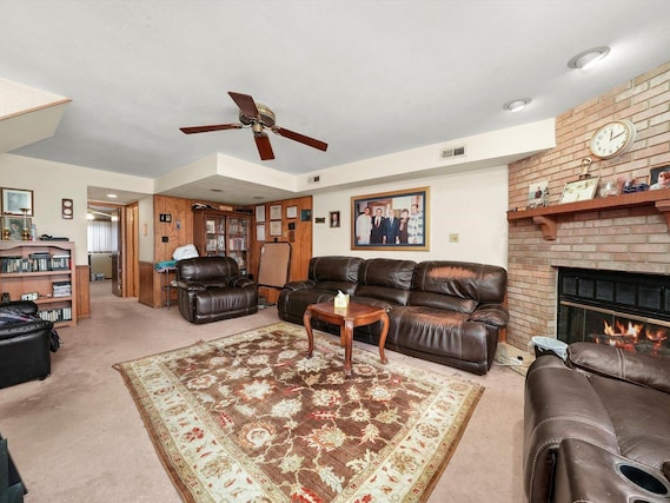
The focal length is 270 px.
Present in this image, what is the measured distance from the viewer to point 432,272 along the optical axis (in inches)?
136

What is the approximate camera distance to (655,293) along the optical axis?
215 cm

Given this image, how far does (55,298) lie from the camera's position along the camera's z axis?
357 centimetres

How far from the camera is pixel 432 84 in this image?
210 centimetres

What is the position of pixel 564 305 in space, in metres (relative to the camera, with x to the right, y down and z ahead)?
(2.27, 0.54, 2.77)

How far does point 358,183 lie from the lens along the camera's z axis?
163 inches

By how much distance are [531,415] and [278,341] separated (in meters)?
2.52

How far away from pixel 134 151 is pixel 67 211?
1611mm

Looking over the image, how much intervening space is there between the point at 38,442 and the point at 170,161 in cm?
343

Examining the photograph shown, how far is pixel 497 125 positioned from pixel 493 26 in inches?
57.8

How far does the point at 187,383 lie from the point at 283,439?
1.08 meters

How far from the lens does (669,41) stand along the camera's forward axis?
172cm

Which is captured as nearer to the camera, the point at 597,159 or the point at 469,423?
the point at 469,423

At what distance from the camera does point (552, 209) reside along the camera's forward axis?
2.55m

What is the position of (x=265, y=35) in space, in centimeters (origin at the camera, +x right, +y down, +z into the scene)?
(-41, -125, 158)

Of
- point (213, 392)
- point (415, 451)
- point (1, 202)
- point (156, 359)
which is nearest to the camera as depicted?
point (415, 451)

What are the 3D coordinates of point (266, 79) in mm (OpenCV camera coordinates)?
(-501, -1250, 1981)

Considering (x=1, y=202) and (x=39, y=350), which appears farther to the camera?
(x=1, y=202)

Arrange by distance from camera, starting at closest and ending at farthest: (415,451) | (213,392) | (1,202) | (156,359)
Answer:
(415,451) → (213,392) → (156,359) → (1,202)

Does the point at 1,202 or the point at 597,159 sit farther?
the point at 1,202

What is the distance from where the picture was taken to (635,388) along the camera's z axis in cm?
139

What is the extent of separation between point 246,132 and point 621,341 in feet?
13.0

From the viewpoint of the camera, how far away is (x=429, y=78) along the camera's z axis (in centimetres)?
203
